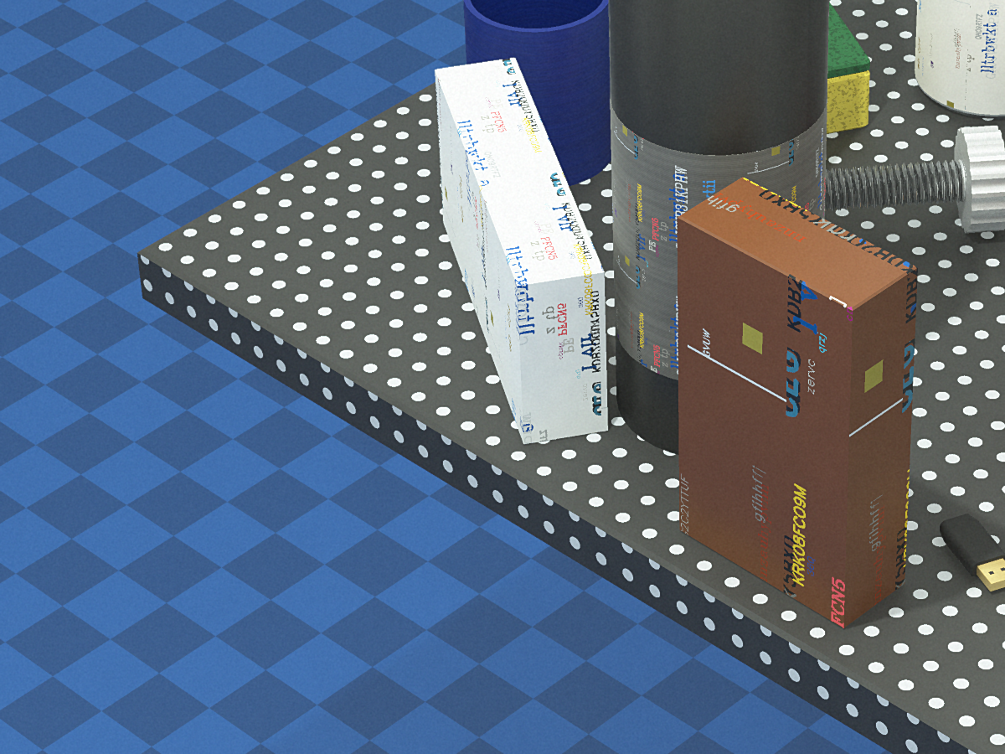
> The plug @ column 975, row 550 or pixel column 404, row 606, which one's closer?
the plug @ column 975, row 550
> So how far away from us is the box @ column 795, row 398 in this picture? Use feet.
approximately 4.6 feet
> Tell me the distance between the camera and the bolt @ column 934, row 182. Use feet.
approximately 5.4 feet
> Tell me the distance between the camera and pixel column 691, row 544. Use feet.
approximately 4.9 feet
